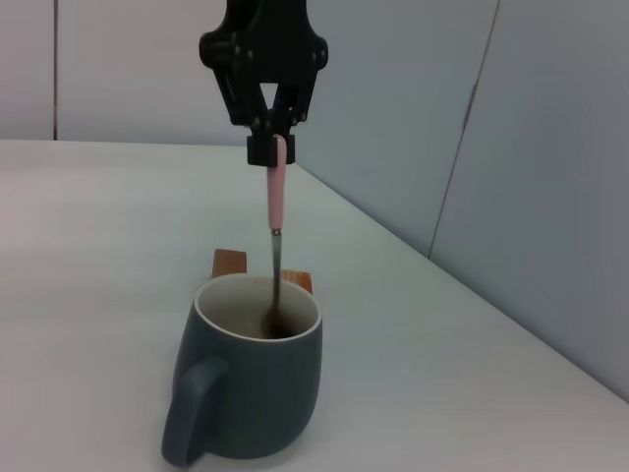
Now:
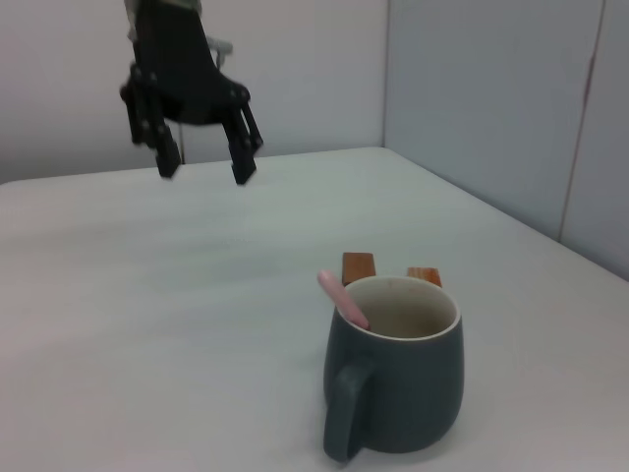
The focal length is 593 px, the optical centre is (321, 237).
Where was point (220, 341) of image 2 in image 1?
[65, 332]
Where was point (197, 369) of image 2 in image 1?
[32, 361]
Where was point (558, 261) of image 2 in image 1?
[425, 275]
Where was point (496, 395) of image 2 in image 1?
[351, 402]
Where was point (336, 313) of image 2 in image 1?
[193, 308]
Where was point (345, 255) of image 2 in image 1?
[217, 251]
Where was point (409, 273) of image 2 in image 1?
[281, 275]
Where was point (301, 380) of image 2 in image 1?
[150, 378]
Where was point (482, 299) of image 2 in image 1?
[349, 306]
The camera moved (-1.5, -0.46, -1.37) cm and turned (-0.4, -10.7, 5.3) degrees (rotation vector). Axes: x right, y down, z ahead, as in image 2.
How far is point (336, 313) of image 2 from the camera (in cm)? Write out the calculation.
Match in image 1: (193, 308)
Lens distortion: small
Without the rotation = (193, 308) rotated by (0.4, 10.7, -5.3) degrees = (312, 309)
Parallax in x = 312 − 336 = -24 px
Pixels from centre = 312 − 321 = -9 px
Depth = (focal length × move right − pixels from centre × move ahead) ÷ parallax = (593 × (-1.5) − (-9) × (-1.37)) ÷ (-24) = (-889.5 − 12.33) ÷ (-24) = -901.83 ÷ (-24) = 37.6 cm
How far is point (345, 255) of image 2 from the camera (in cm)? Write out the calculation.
Match in image 1: (217, 251)
Lens distortion: small
Without the rotation = (217, 251) rotated by (0.4, 10.7, -5.3) degrees = (330, 251)
Parallax in x = 330 − 345 = -15 px
Pixels from centre = 330 − 321 = 9 px
Depth = (focal length × move right − pixels from centre × move ahead) ÷ parallax = (593 × (-1.5) − 9 × (-1.37)) ÷ (-15) = (-889.5 − (-12.33)) ÷ (-15) = -877.17 ÷ (-15) = 58.5 cm
